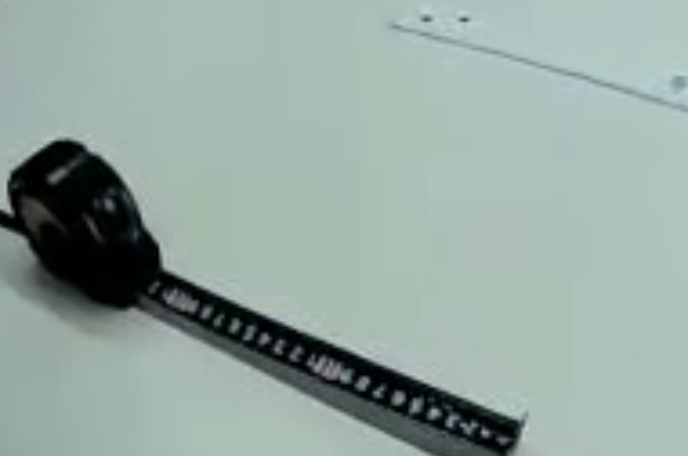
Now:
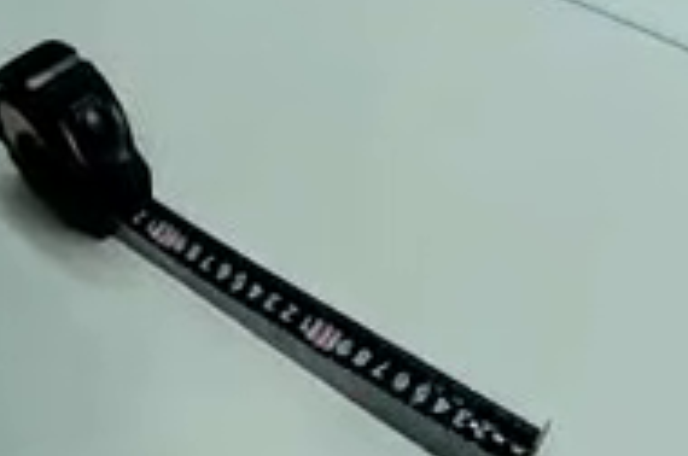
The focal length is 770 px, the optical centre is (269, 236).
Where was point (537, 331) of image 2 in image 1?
[506, 344]
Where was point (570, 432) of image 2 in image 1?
[551, 426]
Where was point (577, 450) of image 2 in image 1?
[563, 445]
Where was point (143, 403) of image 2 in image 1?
[178, 443]
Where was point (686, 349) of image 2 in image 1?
[636, 344]
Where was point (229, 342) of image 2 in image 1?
[245, 383]
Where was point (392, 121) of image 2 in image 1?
[360, 181]
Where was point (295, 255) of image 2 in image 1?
[291, 305]
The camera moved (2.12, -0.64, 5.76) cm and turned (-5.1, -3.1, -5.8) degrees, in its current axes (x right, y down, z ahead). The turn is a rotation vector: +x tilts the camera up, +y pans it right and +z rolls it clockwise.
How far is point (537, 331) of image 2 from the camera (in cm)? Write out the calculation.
Match in image 1: (506, 344)
Lens distortion: too large to triangulate
Depth ≈ 33.3 cm
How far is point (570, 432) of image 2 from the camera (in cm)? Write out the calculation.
Match in image 1: (551, 426)
Lens distortion: too large to triangulate
Depth ≈ 29.8 cm
